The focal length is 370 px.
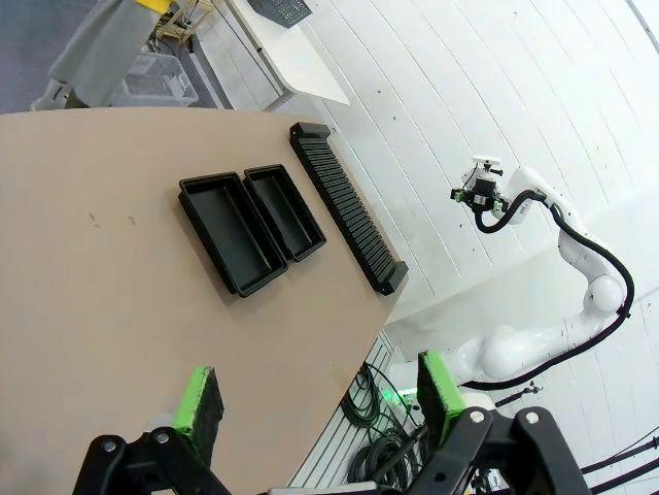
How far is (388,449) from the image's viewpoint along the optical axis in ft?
2.89

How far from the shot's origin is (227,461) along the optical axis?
38.9cm

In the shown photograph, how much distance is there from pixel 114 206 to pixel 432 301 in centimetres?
197.4

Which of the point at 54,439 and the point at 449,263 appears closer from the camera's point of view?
the point at 54,439

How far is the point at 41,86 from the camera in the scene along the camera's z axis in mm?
1244

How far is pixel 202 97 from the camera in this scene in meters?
2.22

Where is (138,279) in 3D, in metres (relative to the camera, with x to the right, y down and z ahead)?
(-0.228, 0.033, 0.408)

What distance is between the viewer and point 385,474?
0.78 m

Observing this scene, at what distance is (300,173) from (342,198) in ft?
0.46

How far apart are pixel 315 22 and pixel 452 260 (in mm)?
1645

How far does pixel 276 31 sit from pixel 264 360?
124.0 cm

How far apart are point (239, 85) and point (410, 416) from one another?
2.23m

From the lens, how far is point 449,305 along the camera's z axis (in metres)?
2.07

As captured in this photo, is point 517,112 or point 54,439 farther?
point 517,112

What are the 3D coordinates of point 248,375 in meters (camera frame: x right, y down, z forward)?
(-0.109, 0.169, 0.486)

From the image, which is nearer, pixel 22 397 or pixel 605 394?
pixel 22 397

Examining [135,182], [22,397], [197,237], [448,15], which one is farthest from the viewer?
[448,15]

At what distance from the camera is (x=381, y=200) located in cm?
212.3

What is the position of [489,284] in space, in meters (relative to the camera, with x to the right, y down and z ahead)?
(0.899, 0.175, 1.938)

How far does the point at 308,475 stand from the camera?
66.3cm

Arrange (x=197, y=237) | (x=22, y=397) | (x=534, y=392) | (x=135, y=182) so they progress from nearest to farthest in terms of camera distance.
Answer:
1. (x=22, y=397)
2. (x=135, y=182)
3. (x=197, y=237)
4. (x=534, y=392)

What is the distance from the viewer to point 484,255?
6.398 ft

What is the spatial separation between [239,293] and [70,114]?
0.35m
